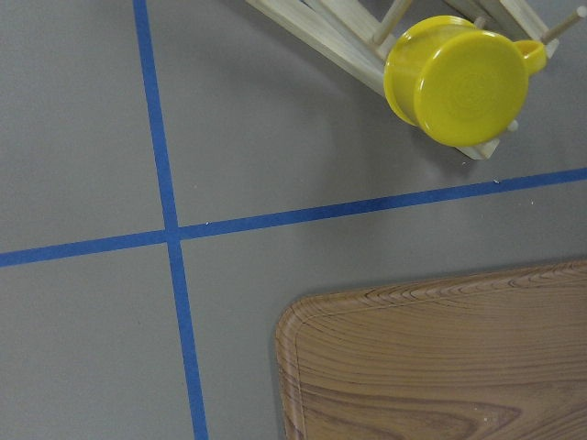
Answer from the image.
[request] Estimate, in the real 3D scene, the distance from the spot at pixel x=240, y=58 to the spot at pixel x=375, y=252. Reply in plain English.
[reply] Going straight from the spot at pixel x=240, y=58 to the spot at pixel x=375, y=252 covers 18.7cm.
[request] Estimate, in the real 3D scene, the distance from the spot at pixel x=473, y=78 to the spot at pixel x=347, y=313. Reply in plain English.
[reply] Going straight from the spot at pixel x=473, y=78 to the spot at pixel x=347, y=313 covers 18.0cm.
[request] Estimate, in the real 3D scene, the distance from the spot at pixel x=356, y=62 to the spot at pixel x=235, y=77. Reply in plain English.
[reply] Going straight from the spot at pixel x=356, y=62 to the spot at pixel x=235, y=77 covers 9.5cm.
